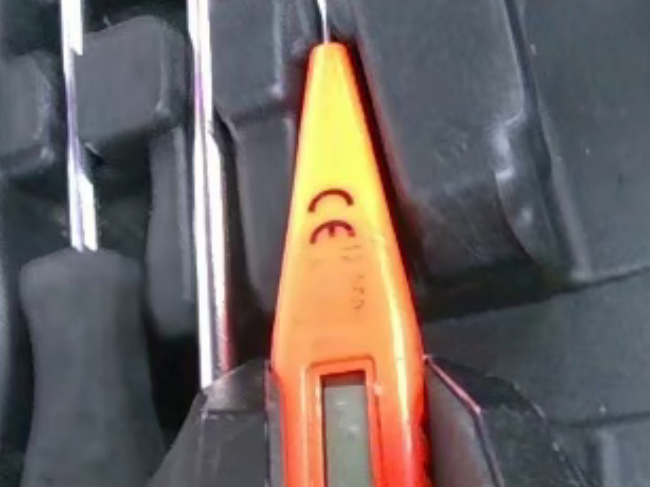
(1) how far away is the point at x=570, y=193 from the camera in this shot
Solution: 12 centimeters.
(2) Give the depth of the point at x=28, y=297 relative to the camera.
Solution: 12 centimeters.
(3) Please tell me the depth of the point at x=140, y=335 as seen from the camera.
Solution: 12 centimeters.
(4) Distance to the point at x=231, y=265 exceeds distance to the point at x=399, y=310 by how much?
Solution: 2 centimeters.
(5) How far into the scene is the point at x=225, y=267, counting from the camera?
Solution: 12 centimeters.
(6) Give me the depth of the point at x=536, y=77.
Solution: 13 centimeters.
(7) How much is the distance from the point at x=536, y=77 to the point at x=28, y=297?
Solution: 8 centimeters.
